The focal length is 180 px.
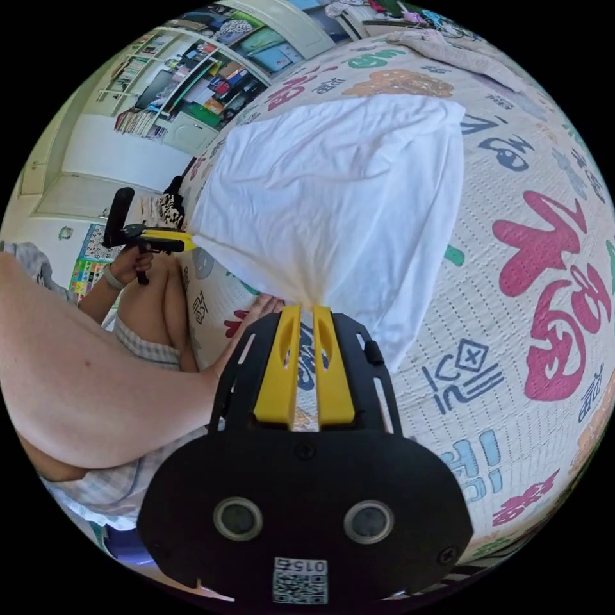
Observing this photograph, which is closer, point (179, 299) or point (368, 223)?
point (368, 223)

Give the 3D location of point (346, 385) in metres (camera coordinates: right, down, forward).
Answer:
(0.015, 0.030, 0.069)

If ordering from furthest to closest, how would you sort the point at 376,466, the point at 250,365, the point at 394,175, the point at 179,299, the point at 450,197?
the point at 179,299 > the point at 394,175 > the point at 450,197 > the point at 250,365 > the point at 376,466

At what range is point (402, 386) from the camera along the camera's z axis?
0.425 ft

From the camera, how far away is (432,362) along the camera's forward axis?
0.116 meters

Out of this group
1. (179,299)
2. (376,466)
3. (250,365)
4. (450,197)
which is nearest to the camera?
(376,466)

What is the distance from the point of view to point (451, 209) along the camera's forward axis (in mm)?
104

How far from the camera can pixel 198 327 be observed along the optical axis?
0.338 metres

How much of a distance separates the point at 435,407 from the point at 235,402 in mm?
147

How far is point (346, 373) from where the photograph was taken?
0.074 m

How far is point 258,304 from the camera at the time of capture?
237 millimetres

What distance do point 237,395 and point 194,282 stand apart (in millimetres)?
362

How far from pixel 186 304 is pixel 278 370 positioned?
40.5 cm

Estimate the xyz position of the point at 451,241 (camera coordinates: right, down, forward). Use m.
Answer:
(0.111, -0.054, 0.107)

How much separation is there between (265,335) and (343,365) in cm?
4.2

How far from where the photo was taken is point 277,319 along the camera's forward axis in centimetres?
10.3

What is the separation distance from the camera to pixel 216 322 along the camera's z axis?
0.297 meters

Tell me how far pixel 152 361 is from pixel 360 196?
0.418 m

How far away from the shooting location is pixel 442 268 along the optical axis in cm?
11.3

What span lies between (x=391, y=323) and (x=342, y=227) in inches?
3.73

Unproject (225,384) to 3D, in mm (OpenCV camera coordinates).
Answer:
(-36, 31, 69)

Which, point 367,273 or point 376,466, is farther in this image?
point 367,273

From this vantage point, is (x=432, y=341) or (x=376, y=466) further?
(x=432, y=341)
